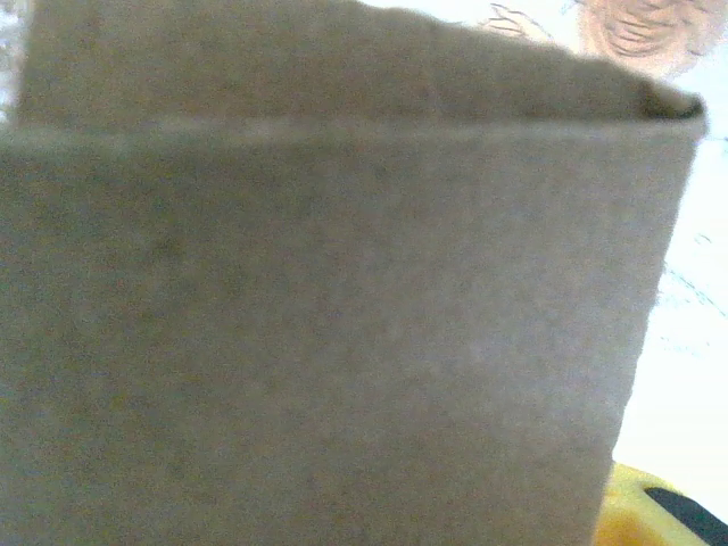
Input: For this image, is point (x=675, y=321) less than 7 cm away from the camera?
Output: nope
Input: For this image, is point (x=581, y=42) less than 14 cm away from the camera?
Output: yep
Input: For this image, is point (x=546, y=34) less than 5.7 cm away from the camera?
Output: nope
Input: For this image, is point (x=648, y=26) less than 20 cm away from the camera?
Output: yep
Input: For this image, is point (x=671, y=274) less than 4 cm away from the camera?
Output: nope
Input: For this image, is point (x=709, y=30) less than 4 cm away from the camera?
Output: nope
Input: If you measured straight from point (x=671, y=274) to point (x=648, y=26) with a ruler, what would you get? Report lengths in centimetres. Reply in plain English.
Output: Roughly 5 cm in a straight line.
Input: How far is point (x=710, y=431) from me, looking through this camera? Report lengths in centimetres. Reply in plain English.
Output: Approximately 11 cm.
